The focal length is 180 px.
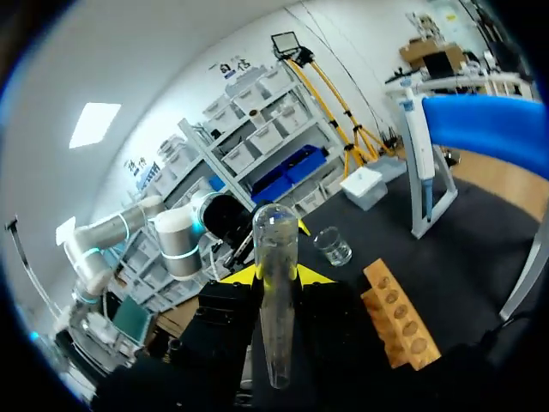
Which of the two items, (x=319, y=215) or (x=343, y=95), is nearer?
(x=319, y=215)

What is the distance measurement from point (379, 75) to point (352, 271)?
2833mm

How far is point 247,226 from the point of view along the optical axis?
299mm

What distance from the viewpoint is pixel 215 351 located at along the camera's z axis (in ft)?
0.159

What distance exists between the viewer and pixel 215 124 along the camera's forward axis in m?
1.664

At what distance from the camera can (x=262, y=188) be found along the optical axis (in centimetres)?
200.3

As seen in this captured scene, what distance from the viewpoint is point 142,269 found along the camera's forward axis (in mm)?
2182

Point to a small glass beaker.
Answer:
[332, 246]

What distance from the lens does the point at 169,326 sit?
5.550 ft

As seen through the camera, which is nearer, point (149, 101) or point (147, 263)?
point (149, 101)

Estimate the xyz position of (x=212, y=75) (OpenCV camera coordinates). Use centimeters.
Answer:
(-84.7, -162.4, 180.0)

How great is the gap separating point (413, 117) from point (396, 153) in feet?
7.451

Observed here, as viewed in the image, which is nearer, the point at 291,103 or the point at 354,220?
the point at 354,220

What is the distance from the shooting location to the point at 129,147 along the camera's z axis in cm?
199.4

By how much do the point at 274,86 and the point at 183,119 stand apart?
963mm

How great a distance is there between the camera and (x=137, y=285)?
7.843ft

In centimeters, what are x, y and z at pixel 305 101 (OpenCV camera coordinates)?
(32.2, -115.8, 186.2)

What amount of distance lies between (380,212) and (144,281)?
3.543m
